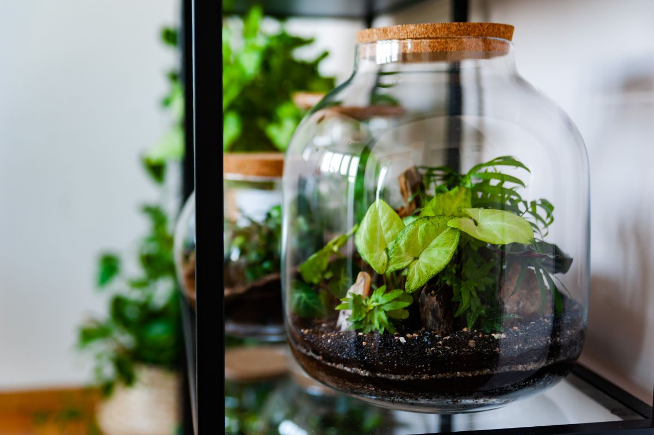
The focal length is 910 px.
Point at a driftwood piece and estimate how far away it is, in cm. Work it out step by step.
Position in the image: (354, 290)
Edge pixels: (339, 329), (367, 272)
Size in the image = √((367 - 339)² + (329 - 272)²) = 64 px
Physical size ≈ 4.8 cm
Distance = focal length × physical size / size in the image = 910 × 4.8 / 64 = 68.2 cm
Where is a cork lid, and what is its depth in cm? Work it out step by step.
Position in the image: (436, 30)
Edge pixels: (356, 33), (512, 29)
Size in the image = √((512 - 356)² + (33 - 29)²) = 156 px
Physical size ≈ 11.9 cm
Distance = focal length × physical size / size in the image = 910 × 11.9 / 156 = 69.4 cm
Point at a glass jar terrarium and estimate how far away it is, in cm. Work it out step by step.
Position in the image: (436, 227)
Edge pixels: (434, 25), (438, 410)
Size in the image = √((438 - 434)² + (410 - 25)²) = 385 px
Physical size ≈ 29.7 cm
Distance = focal length × physical size / size in the image = 910 × 29.7 / 385 = 70.2 cm
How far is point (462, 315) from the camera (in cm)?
65.3
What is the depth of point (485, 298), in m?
0.659
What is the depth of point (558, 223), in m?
0.722
